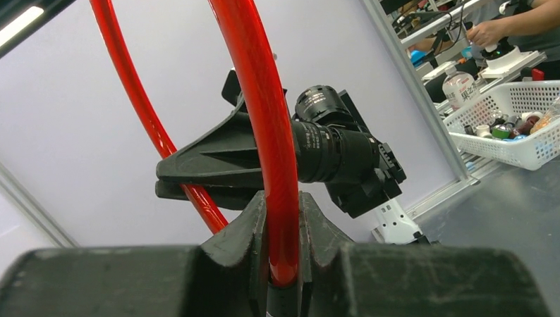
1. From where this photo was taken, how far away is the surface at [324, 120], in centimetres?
32.4 cm.
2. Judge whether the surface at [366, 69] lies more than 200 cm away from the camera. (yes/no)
No.
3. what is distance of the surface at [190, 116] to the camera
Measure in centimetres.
78.5 cm.
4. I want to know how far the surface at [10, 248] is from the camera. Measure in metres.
0.758 m.
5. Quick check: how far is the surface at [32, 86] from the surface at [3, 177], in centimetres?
25.4 cm.
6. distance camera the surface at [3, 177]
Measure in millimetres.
804 mm.
